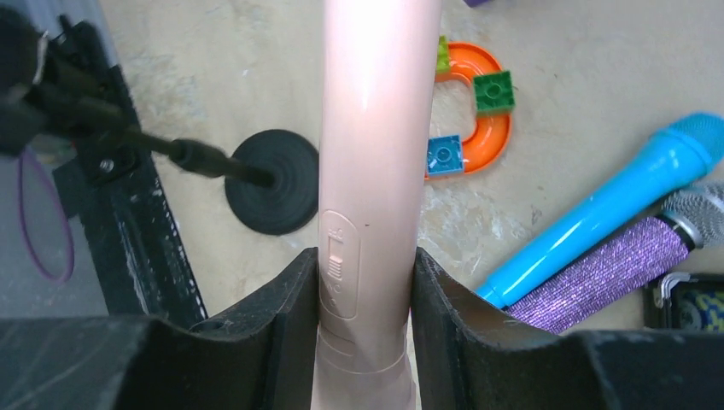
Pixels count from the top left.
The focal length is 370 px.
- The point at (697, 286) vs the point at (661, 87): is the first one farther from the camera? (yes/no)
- no
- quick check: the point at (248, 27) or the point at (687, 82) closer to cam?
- the point at (687, 82)
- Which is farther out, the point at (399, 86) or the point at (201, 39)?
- the point at (201, 39)
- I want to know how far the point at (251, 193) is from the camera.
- 38.3 cm
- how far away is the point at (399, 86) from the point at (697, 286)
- 31.7 cm
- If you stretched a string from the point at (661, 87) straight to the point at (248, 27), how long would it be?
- 41.4 cm
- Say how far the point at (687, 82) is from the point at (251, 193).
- 41.5 cm
